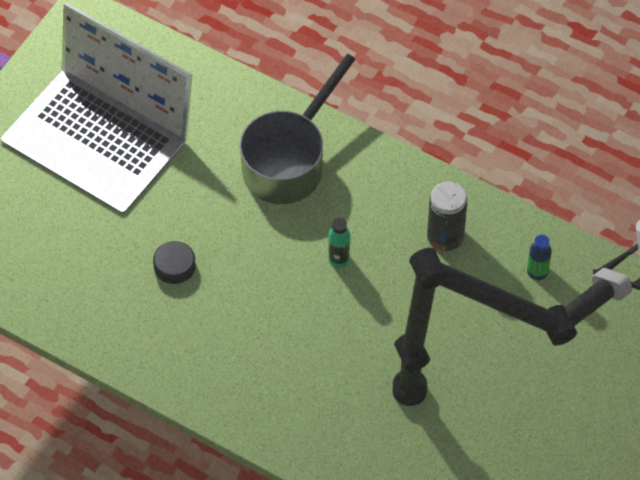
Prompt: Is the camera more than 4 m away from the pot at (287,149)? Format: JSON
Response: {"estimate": true}

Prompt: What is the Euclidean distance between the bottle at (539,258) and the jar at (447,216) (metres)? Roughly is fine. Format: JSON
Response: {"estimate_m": 0.2}

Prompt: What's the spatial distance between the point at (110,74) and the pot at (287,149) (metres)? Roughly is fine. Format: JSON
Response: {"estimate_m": 0.4}

